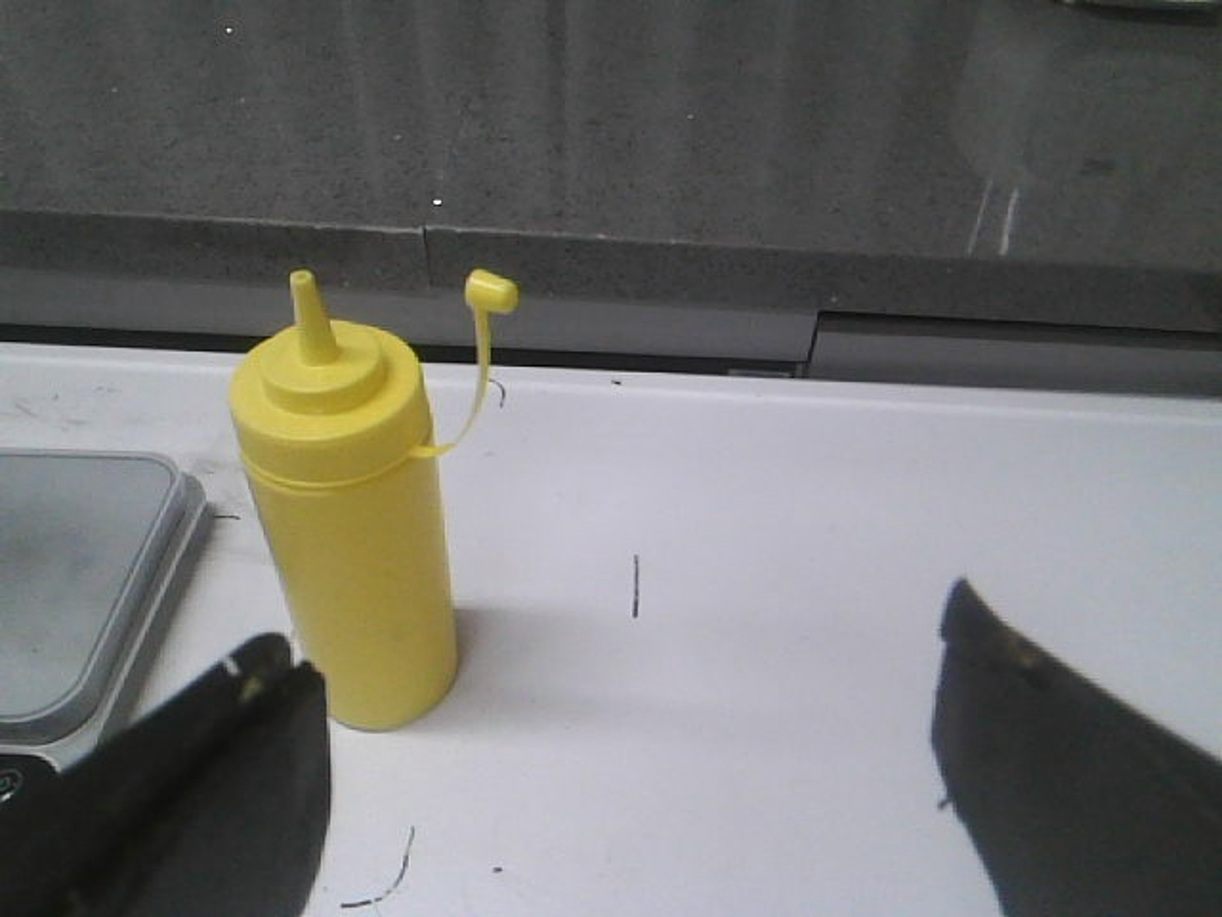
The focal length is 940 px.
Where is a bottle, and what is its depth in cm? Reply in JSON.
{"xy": [329, 400], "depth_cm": 28.6}
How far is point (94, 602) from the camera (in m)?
0.387
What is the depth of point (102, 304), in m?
0.564
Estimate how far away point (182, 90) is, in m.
0.631
